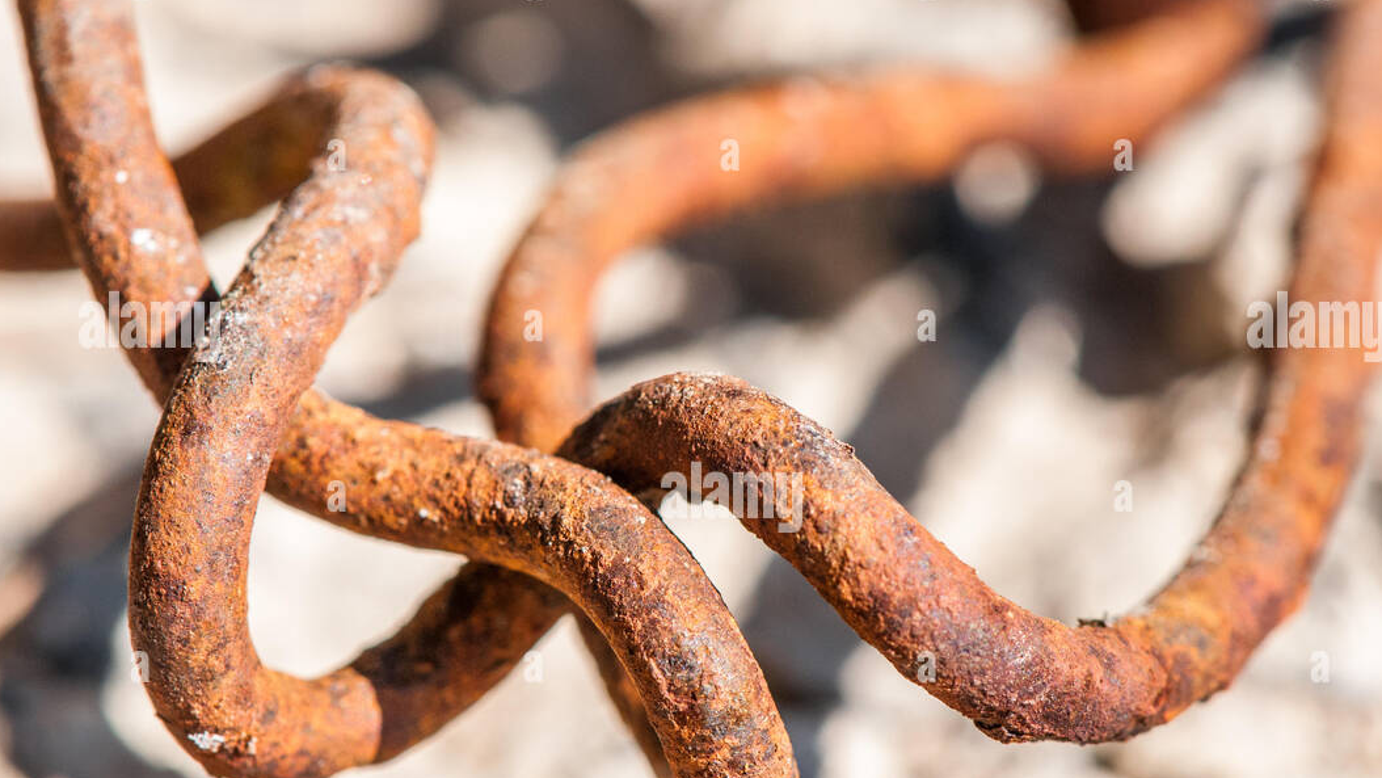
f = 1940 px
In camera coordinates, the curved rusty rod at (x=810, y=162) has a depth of 5.6 in.
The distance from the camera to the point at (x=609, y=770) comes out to 5.4 in.
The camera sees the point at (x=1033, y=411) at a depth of 6.5 in.
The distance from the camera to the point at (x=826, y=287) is 6.9 in.
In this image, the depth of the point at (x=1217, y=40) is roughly 6.4 in.
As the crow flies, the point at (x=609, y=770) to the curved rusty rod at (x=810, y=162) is 1.8 in.
